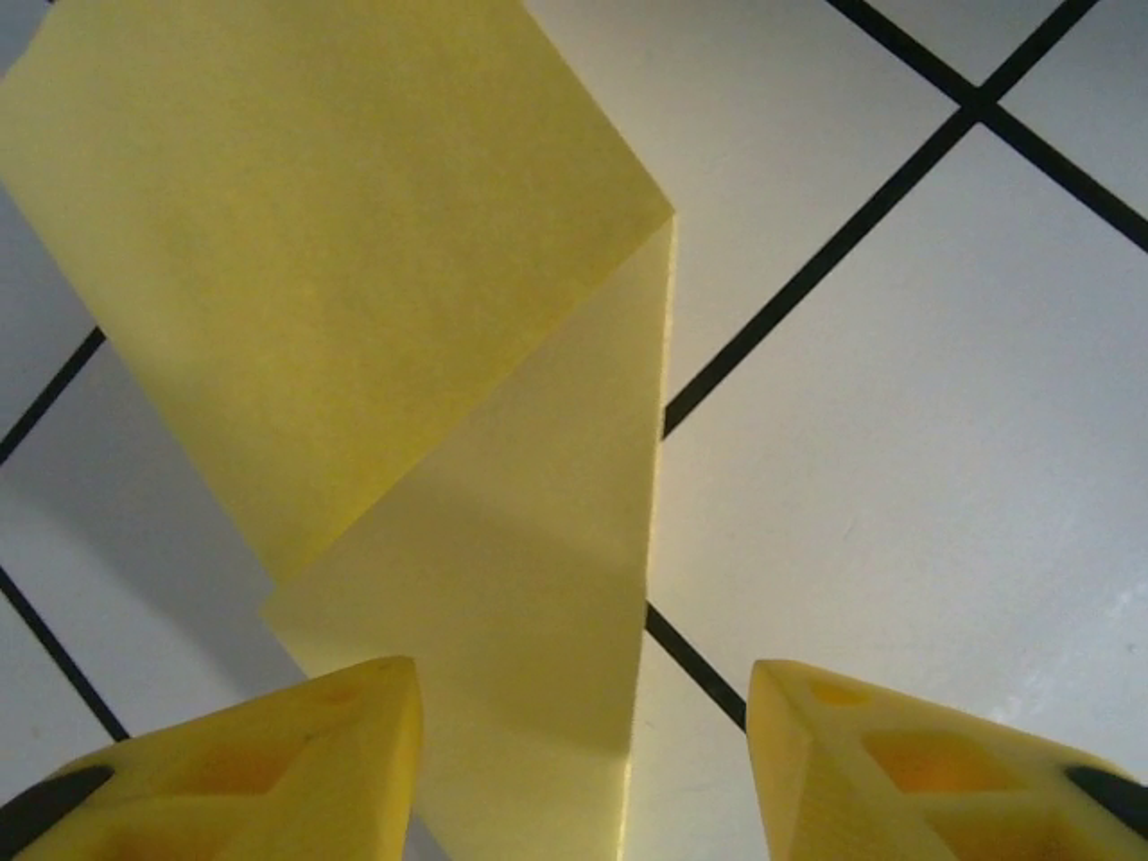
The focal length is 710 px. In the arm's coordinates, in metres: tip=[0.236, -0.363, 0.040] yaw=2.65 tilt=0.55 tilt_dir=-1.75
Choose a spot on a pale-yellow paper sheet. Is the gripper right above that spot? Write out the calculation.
Pale-yellow paper sheet: at (356, 228)
Spot straight below the gripper: (610, 643)
Gap right in the image ≈ -0.040 m
Gap up in the image ≈ 0.070 m
Image right, in the arm's axes = (cos(yaw), sin(yaw)) = (cos(2.65), sin(2.65)) = (-0.882, 0.472)
Image up, in the arm's axes = (-sin(yaw), cos(yaw)) = (-0.472, -0.882)
Move = gap right × image right + gap up × image up = -0.040 × (-0.882, 0.472) + 0.070 × (-0.472, -0.882) = (0.002, -0.081) m
New position = tip + move = (0.236, -0.363) + (0.002, -0.081) = (0.238, -0.444) m
Length of the move = √(0.002² + (-0.081)²) = 0.081 m
Lined up (within 0.02 m)? 0.081 ≥ 0.02, so no
